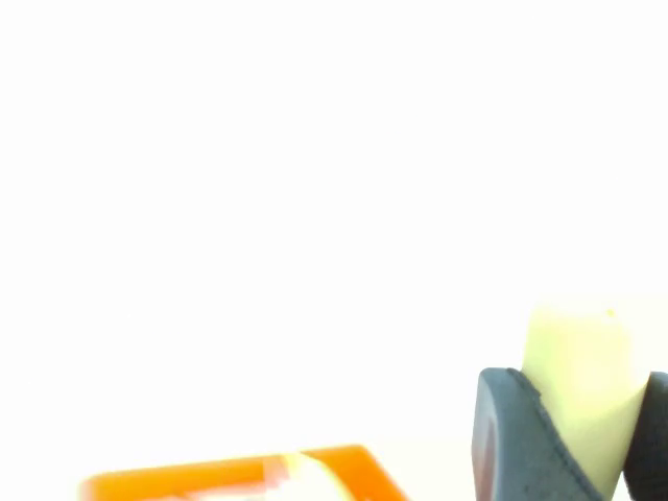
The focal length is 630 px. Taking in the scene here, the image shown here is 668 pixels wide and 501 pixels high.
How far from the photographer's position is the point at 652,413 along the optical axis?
104 mm

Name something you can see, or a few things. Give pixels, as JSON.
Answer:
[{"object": "handle", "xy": [585, 365]}]

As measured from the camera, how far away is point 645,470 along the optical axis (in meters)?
0.106

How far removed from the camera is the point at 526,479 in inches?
3.00

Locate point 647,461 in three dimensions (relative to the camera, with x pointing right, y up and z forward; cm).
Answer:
(5.3, -3.4, 10.6)

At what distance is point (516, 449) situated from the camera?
0.083 m

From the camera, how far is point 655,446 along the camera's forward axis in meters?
0.104

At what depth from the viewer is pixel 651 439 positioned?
0.105 metres

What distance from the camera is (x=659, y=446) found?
0.103 metres

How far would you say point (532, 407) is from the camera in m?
0.094
